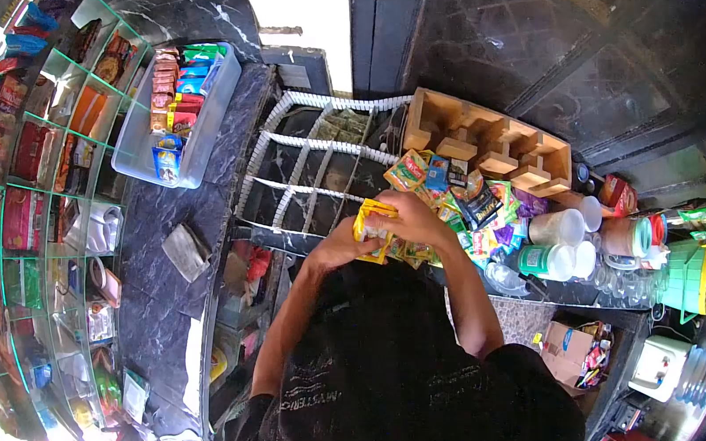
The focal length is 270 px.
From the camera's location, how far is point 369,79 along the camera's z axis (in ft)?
1.92

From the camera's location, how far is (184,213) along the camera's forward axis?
512 millimetres

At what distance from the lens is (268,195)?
2.241ft

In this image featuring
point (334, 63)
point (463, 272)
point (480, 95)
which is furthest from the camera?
point (480, 95)

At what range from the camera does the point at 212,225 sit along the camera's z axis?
505 millimetres

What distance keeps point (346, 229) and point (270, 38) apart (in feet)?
1.39

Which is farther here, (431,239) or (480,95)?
(480,95)

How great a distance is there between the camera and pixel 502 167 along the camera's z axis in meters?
0.57

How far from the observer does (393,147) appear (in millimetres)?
641

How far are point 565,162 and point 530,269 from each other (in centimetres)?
30.4

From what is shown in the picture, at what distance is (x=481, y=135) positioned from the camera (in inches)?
26.86

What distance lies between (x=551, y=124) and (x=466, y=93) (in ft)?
0.84

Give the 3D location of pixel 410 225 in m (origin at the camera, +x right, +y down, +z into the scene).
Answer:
(0.094, 0.008, 0.436)

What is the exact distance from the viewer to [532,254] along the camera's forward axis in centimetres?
61.3

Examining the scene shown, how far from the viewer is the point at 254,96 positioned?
52.5cm

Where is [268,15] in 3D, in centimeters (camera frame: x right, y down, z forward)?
(-16.5, -40.1, 40.0)

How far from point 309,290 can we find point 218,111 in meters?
0.41

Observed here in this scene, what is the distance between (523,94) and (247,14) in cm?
59.2

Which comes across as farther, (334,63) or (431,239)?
(334,63)

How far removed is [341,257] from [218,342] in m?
0.89

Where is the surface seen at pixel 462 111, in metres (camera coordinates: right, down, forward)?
(0.256, -0.251, 0.558)

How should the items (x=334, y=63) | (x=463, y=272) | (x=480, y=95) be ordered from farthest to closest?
(x=480, y=95)
(x=334, y=63)
(x=463, y=272)
